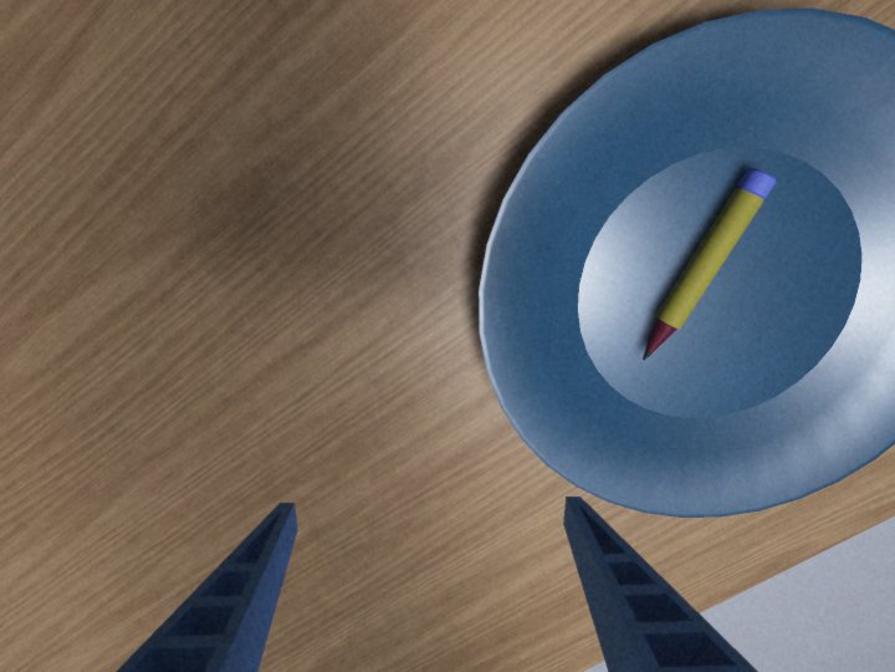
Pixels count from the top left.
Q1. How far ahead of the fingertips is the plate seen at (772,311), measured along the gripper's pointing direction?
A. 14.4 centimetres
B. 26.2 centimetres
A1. A

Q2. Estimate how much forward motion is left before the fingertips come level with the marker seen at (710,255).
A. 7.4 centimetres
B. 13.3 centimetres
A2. B

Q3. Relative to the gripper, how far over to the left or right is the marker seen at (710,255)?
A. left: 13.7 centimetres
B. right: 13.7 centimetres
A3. B

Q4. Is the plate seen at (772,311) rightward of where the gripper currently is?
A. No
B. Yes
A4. B

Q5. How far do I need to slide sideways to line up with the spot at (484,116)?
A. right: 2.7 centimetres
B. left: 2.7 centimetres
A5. A

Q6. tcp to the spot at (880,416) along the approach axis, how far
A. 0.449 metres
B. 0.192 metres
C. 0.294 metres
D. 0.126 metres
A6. D

